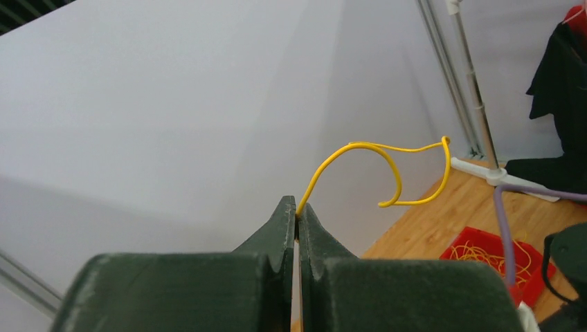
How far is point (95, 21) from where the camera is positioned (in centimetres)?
57.9

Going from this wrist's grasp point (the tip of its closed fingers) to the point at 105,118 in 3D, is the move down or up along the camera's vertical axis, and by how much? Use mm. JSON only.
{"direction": "up", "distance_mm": 123}

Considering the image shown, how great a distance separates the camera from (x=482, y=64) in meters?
0.883

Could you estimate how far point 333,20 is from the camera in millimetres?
791

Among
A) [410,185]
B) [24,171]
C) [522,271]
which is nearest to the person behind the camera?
[24,171]

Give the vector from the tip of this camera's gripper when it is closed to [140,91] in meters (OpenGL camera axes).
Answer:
(-0.335, 0.183, -0.481)

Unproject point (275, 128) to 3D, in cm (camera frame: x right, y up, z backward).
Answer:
(-5.9, 10.3, -77.1)

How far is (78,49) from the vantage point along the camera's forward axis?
57.4 centimetres

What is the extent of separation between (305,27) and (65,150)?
23.92 inches

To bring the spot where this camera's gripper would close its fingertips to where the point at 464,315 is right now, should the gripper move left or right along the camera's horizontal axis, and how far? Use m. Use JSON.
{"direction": "right", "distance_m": 0.018}

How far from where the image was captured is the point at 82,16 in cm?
56.9

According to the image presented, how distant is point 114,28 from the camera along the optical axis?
594mm

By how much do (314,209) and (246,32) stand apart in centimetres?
49.4

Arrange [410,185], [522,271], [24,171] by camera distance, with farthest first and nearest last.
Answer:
[410,185], [522,271], [24,171]

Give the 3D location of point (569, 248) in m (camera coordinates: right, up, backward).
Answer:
(0.227, -0.067, -0.248)

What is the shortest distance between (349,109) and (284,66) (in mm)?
226

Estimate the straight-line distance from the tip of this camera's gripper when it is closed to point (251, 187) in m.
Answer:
0.631

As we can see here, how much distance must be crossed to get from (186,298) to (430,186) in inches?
44.12

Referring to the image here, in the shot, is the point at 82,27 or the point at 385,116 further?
the point at 385,116

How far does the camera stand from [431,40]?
94.4cm

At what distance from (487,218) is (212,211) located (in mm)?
741

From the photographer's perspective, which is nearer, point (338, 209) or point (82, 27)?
point (82, 27)

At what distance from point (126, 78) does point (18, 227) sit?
0.358 meters

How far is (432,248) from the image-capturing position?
32.89 inches

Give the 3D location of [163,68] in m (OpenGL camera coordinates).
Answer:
(-0.292, 0.218, -0.641)

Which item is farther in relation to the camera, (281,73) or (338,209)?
(338,209)

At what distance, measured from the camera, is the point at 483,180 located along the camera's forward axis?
0.940m
